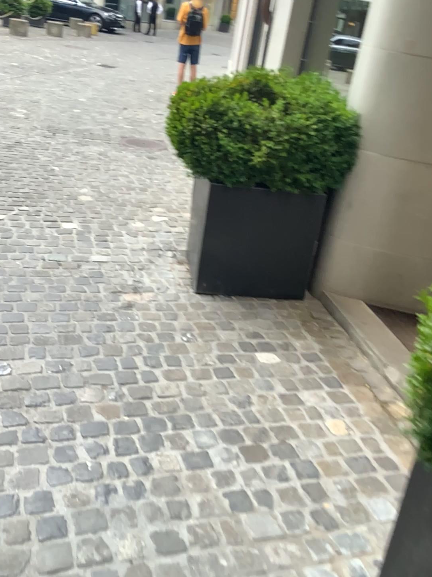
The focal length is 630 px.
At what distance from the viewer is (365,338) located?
3040 millimetres

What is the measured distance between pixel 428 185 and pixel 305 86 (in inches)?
30.6

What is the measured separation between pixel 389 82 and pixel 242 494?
6.77 ft

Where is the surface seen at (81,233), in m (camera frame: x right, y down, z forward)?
(-0.84, -0.34, 3.91)

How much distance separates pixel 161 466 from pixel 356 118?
198cm

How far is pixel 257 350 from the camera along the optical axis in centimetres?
287

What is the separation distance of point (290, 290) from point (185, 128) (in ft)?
3.33

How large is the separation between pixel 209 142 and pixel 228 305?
2.71 ft

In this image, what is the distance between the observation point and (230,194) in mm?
3209

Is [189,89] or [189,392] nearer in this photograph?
[189,392]

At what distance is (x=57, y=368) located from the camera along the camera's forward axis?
8.12ft

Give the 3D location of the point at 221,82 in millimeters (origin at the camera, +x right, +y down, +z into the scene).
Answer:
(29, -1022, 3147)

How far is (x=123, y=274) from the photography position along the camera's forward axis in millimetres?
3402

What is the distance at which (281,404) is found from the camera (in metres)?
2.47

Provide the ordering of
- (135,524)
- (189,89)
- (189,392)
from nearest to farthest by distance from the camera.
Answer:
(135,524) → (189,392) → (189,89)

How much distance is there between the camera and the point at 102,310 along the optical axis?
2.97 meters

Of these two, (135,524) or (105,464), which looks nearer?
(135,524)

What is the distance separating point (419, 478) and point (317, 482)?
770 millimetres

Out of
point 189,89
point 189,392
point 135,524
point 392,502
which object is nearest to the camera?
point 135,524

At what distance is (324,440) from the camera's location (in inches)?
89.6

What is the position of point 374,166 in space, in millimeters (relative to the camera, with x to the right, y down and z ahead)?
(786, -601, 3156)

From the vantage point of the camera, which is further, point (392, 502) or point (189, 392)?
point (189, 392)

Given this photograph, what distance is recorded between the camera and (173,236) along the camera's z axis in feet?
13.4
